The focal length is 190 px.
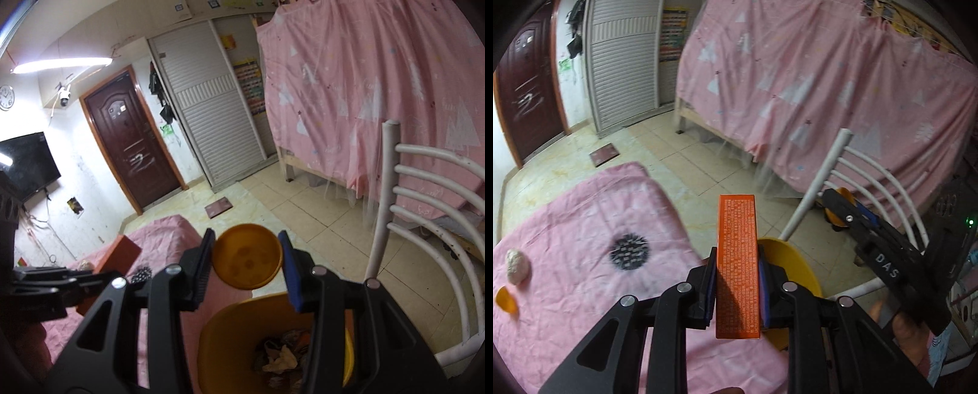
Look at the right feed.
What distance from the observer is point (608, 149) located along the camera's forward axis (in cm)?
140.4

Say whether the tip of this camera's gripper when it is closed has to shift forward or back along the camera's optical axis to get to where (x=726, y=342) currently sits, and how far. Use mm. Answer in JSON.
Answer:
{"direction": "forward", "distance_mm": 25}

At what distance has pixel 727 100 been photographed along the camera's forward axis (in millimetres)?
1153

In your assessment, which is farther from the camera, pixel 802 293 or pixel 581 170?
pixel 581 170

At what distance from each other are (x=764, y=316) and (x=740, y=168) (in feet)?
4.825

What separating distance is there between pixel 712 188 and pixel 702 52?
42.42 inches

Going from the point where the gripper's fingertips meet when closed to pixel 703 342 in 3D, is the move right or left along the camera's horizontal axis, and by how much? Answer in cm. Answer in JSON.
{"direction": "left", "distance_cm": 3.2}

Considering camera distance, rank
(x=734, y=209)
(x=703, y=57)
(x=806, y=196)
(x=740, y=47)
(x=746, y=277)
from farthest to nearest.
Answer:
(x=703, y=57) → (x=740, y=47) → (x=806, y=196) → (x=734, y=209) → (x=746, y=277)

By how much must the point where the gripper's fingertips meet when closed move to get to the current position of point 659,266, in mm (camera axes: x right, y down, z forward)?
(-88, 35, 63)

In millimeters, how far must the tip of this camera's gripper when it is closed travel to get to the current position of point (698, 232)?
993

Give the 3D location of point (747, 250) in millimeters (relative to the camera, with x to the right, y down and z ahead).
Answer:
(6, 26, 107)

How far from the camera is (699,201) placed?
123.2cm

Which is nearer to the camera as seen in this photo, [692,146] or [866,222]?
[866,222]

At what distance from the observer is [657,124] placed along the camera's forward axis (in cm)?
176.0

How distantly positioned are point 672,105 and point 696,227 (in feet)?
5.638

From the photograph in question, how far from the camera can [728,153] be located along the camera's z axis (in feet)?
4.555

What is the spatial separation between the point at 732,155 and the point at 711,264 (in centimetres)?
134.6

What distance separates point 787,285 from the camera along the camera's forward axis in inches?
3.05

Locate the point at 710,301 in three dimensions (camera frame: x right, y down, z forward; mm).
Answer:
(-12, 43, 76)

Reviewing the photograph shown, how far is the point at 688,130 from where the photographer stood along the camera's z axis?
5.602 feet

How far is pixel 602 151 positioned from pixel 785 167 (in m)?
1.615

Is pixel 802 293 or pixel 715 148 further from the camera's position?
pixel 715 148

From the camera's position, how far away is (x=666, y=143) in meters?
1.559

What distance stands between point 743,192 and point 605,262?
3.917ft

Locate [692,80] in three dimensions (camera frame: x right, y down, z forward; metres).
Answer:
(-0.347, -1.012, 1.209)

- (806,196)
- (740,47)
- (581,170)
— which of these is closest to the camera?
(806,196)

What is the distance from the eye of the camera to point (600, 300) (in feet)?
0.489
